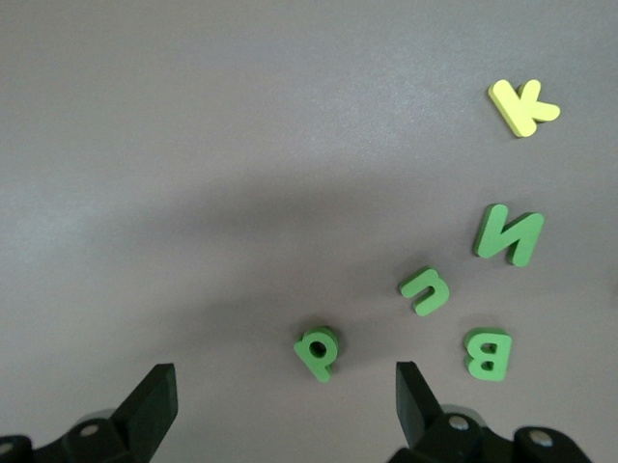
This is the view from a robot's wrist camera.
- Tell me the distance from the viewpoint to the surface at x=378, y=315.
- 23.3 centimetres
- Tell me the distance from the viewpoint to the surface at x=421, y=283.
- 21.9 centimetres
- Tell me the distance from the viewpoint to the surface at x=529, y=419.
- 23.9 centimetres
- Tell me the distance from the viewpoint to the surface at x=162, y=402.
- 13.5 centimetres
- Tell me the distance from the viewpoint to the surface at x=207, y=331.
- 24.5 centimetres
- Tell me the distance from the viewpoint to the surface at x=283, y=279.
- 23.3 centimetres
